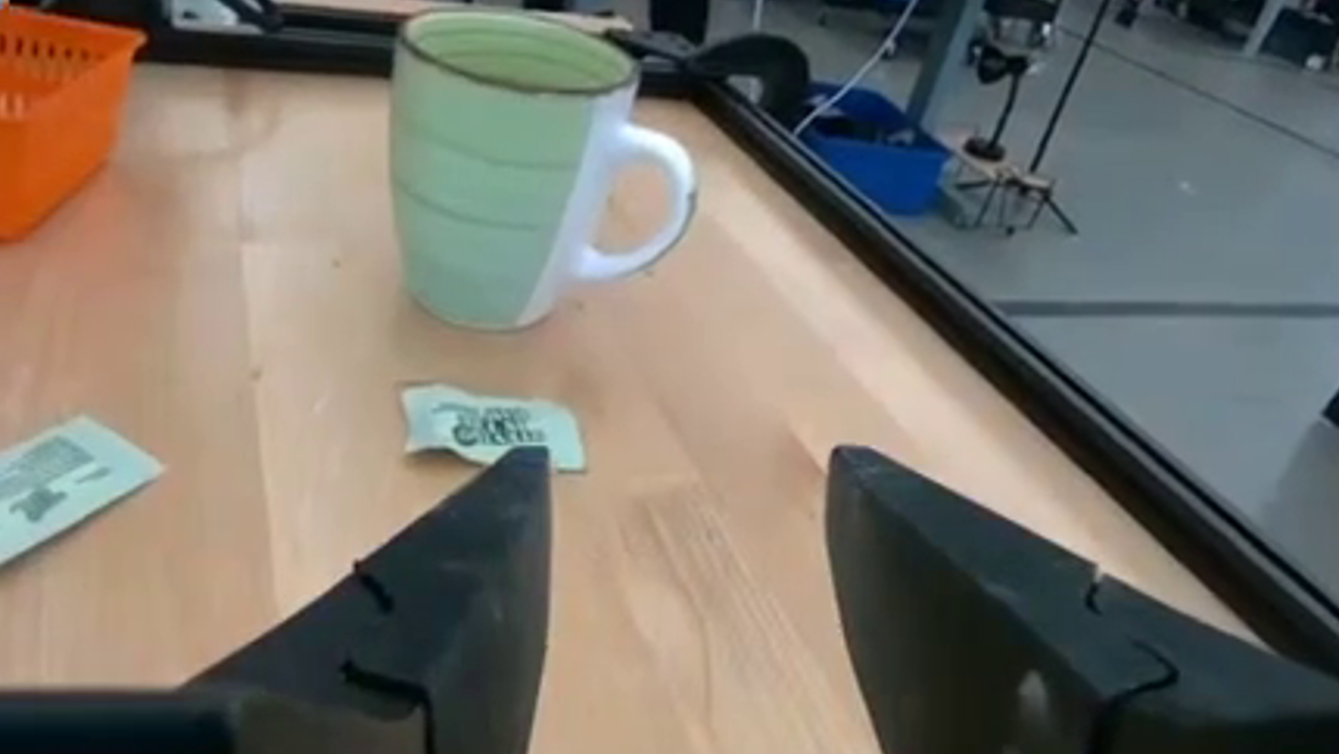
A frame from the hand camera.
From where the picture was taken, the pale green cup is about 336 mm away.
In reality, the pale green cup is 107 mm wide.
